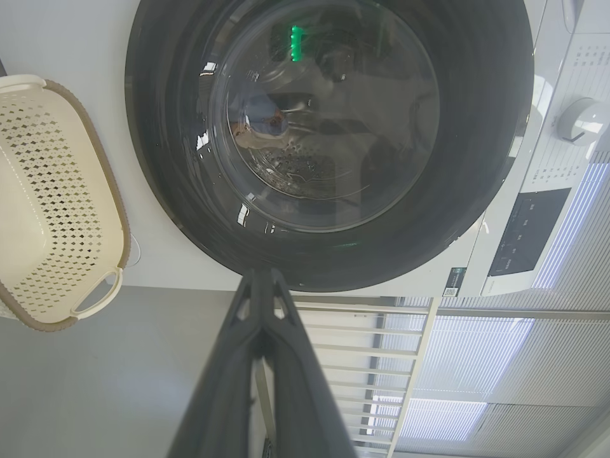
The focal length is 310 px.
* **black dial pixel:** not in frame
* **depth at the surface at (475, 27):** 31 centimetres
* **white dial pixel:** (579, 121)
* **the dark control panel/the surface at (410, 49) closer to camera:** the surface at (410, 49)
